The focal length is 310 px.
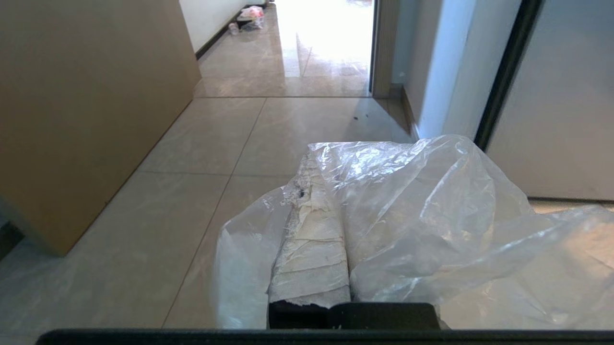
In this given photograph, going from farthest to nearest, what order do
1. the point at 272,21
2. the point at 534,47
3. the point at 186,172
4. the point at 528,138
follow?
the point at 272,21 → the point at 186,172 → the point at 528,138 → the point at 534,47

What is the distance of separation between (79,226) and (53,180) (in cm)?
16.8

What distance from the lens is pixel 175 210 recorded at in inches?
41.09

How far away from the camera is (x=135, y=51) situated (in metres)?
1.195

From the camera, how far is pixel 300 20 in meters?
2.652

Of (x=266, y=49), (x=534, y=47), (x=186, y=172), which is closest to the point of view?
(x=534, y=47)

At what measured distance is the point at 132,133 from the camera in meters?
1.196

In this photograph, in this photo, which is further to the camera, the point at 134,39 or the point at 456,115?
the point at 134,39

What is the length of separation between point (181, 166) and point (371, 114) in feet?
2.799

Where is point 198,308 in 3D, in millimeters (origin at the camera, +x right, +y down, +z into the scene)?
(-273, 340, 780)

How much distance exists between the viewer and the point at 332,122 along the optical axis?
54.82 inches

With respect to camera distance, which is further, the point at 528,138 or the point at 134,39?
the point at 134,39

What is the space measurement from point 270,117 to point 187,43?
65.8 centimetres

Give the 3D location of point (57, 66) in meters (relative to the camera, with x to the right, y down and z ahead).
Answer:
(-0.711, -0.308, 0.882)

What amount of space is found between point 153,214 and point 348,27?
207.2 centimetres

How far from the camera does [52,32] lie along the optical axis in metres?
0.862

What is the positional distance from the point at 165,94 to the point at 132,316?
976 mm

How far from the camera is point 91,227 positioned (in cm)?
100.6

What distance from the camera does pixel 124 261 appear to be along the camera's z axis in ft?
2.954

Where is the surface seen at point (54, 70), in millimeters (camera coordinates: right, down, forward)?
(-711, -294, 872)

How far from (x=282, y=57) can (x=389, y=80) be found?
2.776 feet

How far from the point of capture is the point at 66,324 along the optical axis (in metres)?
0.757

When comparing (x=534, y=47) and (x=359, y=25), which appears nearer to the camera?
(x=534, y=47)
